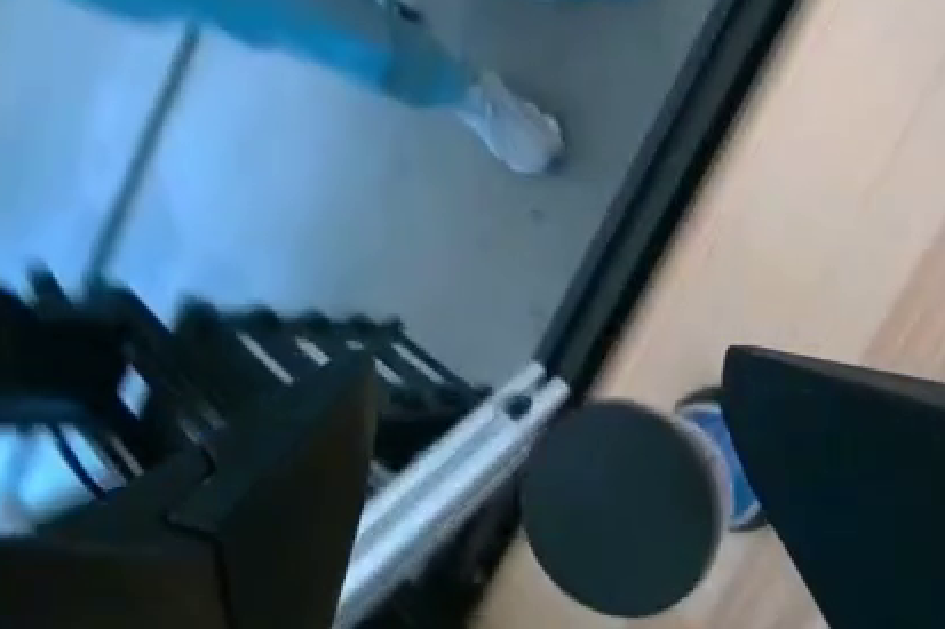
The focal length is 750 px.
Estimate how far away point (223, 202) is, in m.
1.699
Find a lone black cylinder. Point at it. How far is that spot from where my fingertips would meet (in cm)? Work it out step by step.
Where the fingertips would meet: pixel (561, 383), depth ≈ 10.9 cm
Lone black cylinder: pixel (623, 506), depth ≈ 15.8 cm
Forward = object depth − fingertip depth = 15.8 − 10.9 = 4.9 cm
Right of the fingertips ≈ 1.8 cm
Down from the fingertips ≈ 3.5 cm
Distance = √(forward² + right² + down²) = √(4.9² + 1.8² + 3.5²) = 6.3 cm
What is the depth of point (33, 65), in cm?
221.3
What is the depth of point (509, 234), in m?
1.274
